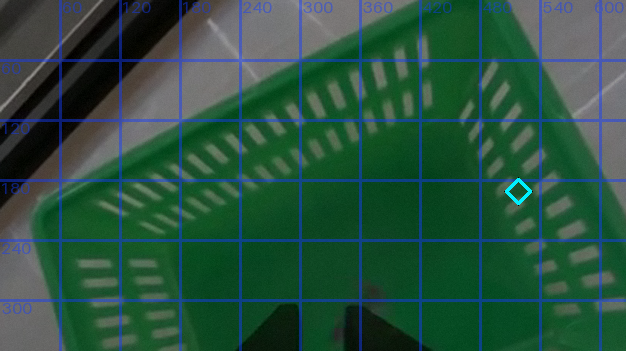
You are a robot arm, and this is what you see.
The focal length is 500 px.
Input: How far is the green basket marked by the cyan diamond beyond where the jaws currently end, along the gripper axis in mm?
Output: Approximately 48mm.
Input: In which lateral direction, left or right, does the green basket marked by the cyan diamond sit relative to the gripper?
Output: Right.
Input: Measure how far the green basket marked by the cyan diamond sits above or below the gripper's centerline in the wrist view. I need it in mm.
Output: Up 19mm.
